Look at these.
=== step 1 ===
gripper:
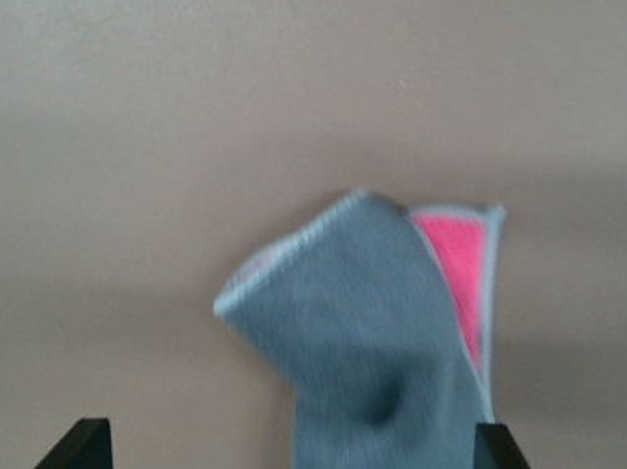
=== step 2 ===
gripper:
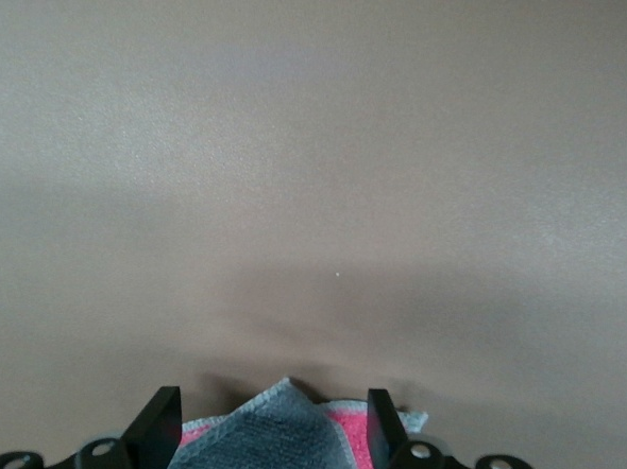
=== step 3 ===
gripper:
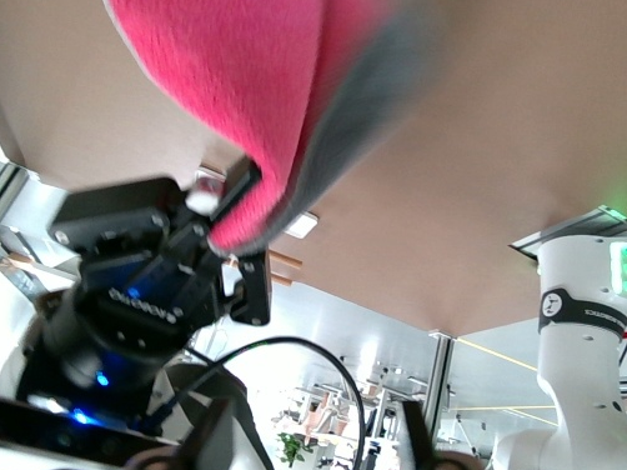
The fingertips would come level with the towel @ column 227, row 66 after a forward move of 4.7 centimeters.
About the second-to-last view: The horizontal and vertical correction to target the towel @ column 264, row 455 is 0.4 centimeters left and 1.6 centimeters down.
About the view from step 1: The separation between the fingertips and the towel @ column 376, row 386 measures 10.2 centimeters.
